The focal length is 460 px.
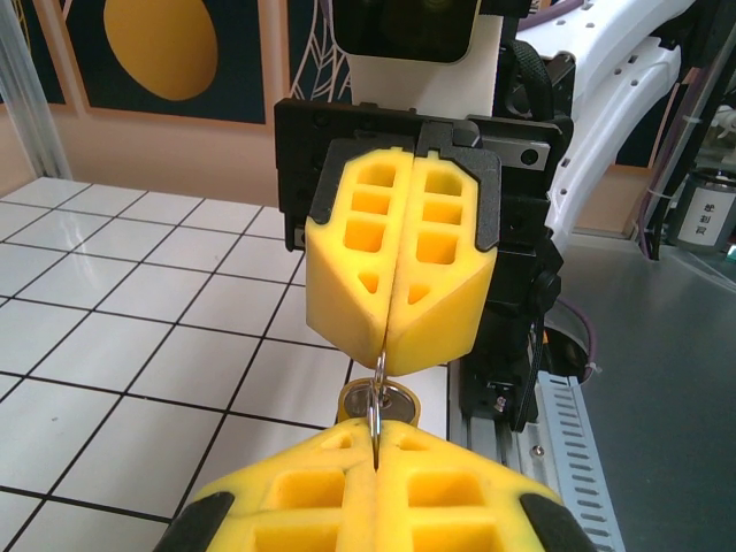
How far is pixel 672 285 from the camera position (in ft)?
2.019

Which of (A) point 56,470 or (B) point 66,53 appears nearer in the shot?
(A) point 56,470

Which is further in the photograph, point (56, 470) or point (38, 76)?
point (38, 76)

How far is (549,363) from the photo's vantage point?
1.610 ft

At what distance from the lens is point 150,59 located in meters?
0.698

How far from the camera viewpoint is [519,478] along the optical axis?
0.224 ft

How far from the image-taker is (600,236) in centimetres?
71.4

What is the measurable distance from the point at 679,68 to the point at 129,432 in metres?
0.563

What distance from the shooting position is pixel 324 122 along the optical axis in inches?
6.09

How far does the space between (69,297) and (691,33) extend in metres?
0.666

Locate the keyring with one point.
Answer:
(377, 390)

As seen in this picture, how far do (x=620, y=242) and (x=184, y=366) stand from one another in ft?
2.121

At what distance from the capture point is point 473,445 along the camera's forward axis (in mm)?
397

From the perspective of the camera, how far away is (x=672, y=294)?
0.598m

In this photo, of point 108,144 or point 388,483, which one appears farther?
point 108,144

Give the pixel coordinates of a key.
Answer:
(399, 409)

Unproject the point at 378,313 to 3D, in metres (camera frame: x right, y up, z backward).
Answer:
(0.003, -0.008, -0.103)

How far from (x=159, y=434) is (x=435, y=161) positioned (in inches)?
14.23

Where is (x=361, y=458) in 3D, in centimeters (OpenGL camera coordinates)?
(-0.1, -2.9, -7.4)
